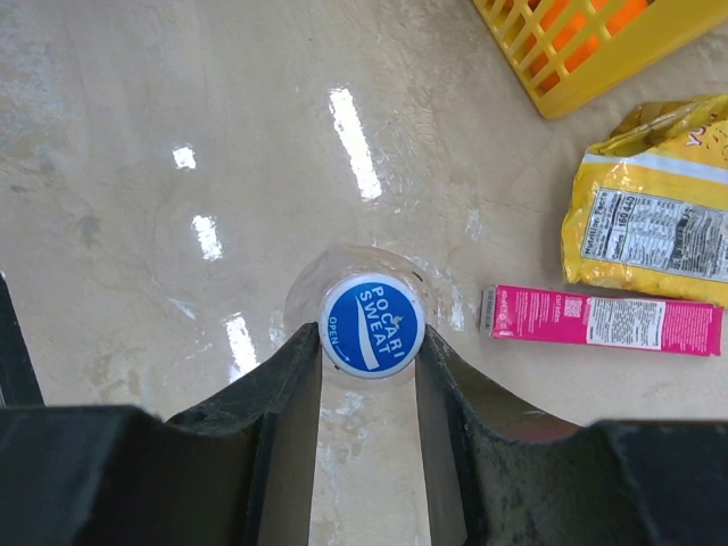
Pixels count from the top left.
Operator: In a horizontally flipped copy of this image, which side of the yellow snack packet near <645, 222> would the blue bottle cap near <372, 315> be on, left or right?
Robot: Right.
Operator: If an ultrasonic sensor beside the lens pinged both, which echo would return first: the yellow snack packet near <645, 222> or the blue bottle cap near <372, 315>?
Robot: The blue bottle cap.
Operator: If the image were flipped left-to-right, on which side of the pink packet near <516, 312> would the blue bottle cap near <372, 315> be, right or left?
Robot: Right.
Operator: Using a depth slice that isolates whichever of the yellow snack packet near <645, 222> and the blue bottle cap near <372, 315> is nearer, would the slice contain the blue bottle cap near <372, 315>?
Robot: Yes.
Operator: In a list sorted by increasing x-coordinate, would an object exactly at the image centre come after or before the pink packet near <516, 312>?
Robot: Before.
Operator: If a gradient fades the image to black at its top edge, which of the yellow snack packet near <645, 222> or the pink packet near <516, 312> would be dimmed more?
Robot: The yellow snack packet.
